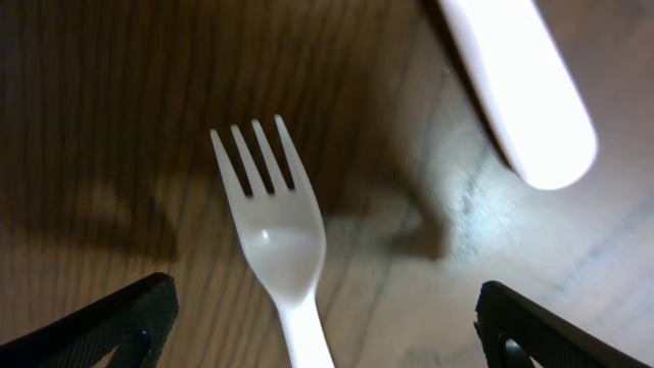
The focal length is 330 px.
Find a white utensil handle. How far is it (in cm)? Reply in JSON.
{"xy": [300, 320], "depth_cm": 11.5}
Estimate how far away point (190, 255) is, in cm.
10.5
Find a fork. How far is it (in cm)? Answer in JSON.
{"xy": [278, 219], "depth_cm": 10.1}
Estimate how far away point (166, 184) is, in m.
0.10
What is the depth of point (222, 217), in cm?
10.1
